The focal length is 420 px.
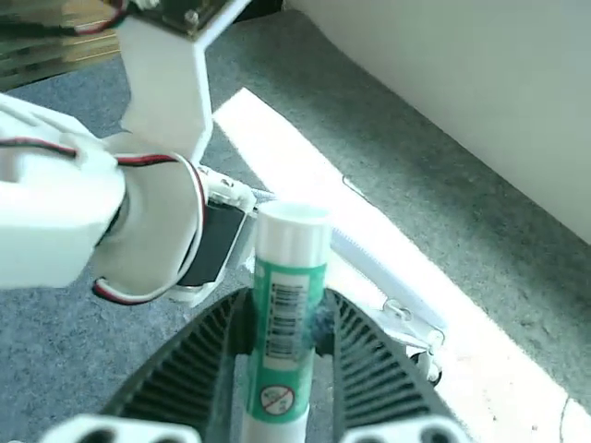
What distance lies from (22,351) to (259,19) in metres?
0.573

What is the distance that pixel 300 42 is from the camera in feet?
2.134

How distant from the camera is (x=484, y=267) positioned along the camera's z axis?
0.428m

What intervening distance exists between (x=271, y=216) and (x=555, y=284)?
0.411m

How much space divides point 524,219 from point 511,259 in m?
0.063

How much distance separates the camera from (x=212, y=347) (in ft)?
0.324

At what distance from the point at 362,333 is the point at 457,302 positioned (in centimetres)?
32.6

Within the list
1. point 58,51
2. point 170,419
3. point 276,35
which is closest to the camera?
point 170,419

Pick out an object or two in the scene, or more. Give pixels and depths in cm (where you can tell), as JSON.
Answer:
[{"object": "pouch", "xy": [387, 282]}, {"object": "white wall", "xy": [481, 83], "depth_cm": 47.4}]

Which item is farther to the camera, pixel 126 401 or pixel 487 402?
pixel 487 402

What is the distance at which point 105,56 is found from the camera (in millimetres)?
608

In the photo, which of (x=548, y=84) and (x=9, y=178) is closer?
(x=9, y=178)

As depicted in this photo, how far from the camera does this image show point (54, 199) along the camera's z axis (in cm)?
10.0

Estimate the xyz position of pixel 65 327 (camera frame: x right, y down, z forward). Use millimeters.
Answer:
(-206, 90, 358)

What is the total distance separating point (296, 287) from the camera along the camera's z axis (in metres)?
0.111

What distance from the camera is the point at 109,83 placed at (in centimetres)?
55.6

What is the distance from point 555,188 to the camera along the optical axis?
1.503 feet

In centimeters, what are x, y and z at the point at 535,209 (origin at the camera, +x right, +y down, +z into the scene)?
(26.3, -1.5, 47.9)
